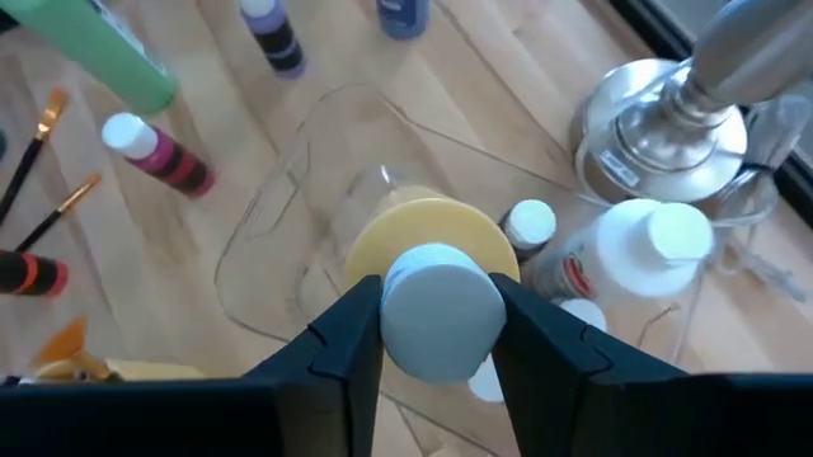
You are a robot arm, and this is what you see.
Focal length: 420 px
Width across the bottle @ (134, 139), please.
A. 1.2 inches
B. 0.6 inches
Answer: A
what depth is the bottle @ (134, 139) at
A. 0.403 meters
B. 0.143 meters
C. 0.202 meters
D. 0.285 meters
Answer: D
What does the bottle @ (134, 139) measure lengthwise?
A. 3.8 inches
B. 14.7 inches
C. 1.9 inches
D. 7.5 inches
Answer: A
